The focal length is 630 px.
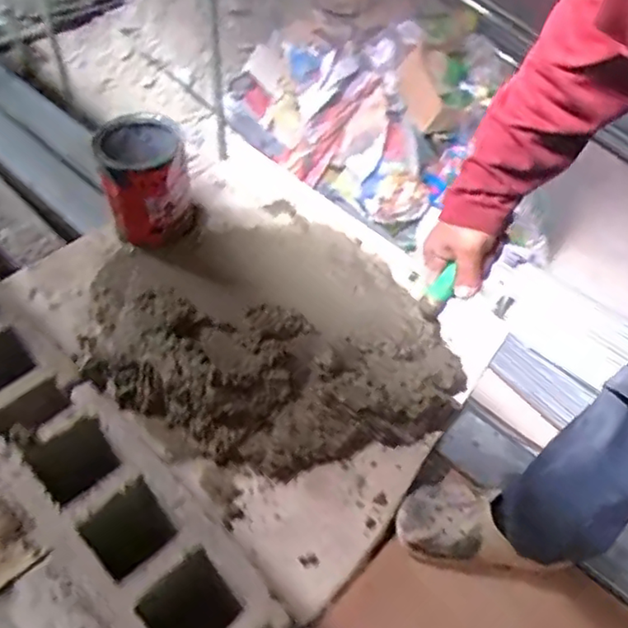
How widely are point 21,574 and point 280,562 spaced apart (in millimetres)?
1481

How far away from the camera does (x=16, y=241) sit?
118.7cm

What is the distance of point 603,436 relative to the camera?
645mm

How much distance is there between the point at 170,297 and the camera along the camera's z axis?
110.4 centimetres

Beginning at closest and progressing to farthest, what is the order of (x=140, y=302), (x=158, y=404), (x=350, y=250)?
(x=158, y=404)
(x=140, y=302)
(x=350, y=250)

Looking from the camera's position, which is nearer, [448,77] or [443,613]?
[443,613]

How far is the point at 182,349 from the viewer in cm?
100.8

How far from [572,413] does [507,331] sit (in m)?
0.434

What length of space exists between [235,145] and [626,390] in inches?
92.00

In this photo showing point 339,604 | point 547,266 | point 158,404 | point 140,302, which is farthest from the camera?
point 547,266

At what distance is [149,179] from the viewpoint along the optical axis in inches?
42.61

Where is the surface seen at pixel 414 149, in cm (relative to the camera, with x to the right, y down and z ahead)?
(42.3, -68.9, 263.9)

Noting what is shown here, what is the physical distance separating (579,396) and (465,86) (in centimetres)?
135.9

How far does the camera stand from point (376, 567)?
2.870 ft

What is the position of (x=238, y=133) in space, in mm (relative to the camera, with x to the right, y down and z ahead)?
(-330, -788, 2755)

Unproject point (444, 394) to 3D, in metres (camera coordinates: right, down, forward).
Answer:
(0.119, 0.073, 0.573)

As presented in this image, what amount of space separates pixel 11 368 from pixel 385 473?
571 millimetres

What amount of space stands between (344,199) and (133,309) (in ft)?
5.712

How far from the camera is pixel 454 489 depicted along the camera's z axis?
3.147 feet

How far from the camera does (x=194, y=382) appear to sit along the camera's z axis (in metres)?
0.973

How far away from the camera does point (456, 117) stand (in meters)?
2.692

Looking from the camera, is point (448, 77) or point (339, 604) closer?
point (339, 604)

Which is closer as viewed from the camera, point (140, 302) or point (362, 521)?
point (362, 521)
